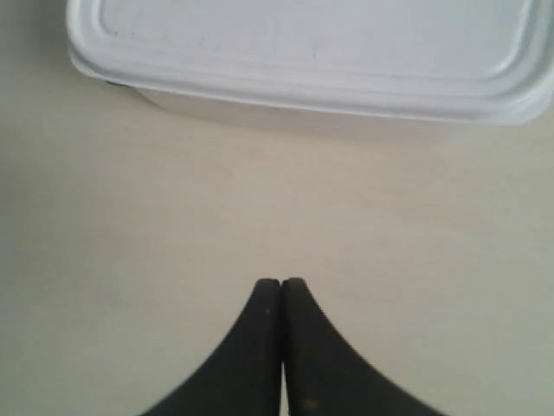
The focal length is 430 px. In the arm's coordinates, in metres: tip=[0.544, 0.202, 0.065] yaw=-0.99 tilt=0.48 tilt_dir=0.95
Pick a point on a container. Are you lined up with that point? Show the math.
Container: at (303, 42)
Spot straight below the gripper: (308, 279)
Error right in the image ≈ 0.002 m
Error up in the image ≈ 0.089 m
Image right, in the arm's axes = (cos(yaw), sin(yaw)) = (cos(-0.99), sin(-0.99)) = (0.549, -0.836)
Image up, in the arm's axes = (-sin(yaw), cos(yaw)) = (0.836, 0.549)
Move = error right * image right + error up * image up = 0.002 * (0.549, -0.836) + 0.089 * (0.836, 0.549) = (0.076, 0.047) m
Target = tip + move = (0.544, 0.202) + (0.076, 0.047) = (0.620, 0.249) m
Distance to move = sqrt(0.076^2 + 0.047^2) = 0.089 m
Lined up (within 0.02 m)? 0.089 >= 0.02, so no
